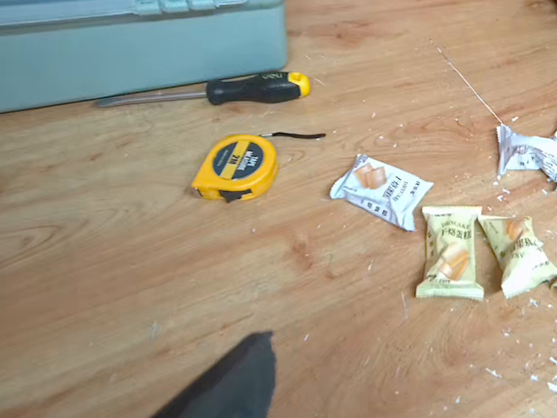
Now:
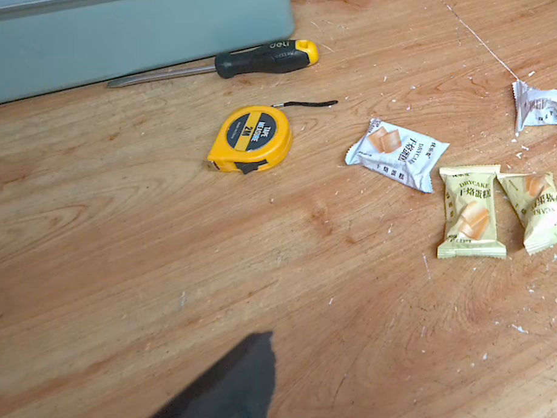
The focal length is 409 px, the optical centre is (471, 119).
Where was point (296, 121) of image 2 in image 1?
[283, 152]
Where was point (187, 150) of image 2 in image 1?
[171, 175]
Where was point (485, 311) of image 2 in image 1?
[460, 354]
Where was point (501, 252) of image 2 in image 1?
[479, 294]
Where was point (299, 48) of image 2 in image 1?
[291, 80]
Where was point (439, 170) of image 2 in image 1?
[422, 209]
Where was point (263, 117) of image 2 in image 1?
[251, 146]
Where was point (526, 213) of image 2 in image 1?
[504, 256]
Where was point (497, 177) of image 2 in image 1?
[478, 219]
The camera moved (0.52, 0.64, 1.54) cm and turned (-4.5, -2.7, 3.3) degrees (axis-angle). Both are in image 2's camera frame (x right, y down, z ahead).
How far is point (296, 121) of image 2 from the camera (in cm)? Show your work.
Match in image 1: (283, 152)
Lens distortion: small
With the camera's turn undone = (283, 152) rotated by (4.5, 2.7, -3.3) degrees = (308, 129)
Disparity in x = 308 - 296 = 12 px
Pixels from centre = 308 - 471 = -163 px
Depth = (focal length * move right - pixels from centre * move ahead) / disparity = (409 * 0.52 - (-163) * 1.54) / 12 = (212.68 - (-251.02)) / 12 = 463.7 / 12 = 38.6 cm
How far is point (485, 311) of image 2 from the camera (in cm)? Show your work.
Match in image 1: (460, 354)
Lens distortion: small, but non-square pixels can throw off triangulation
Estimated depth: about 30.6 cm
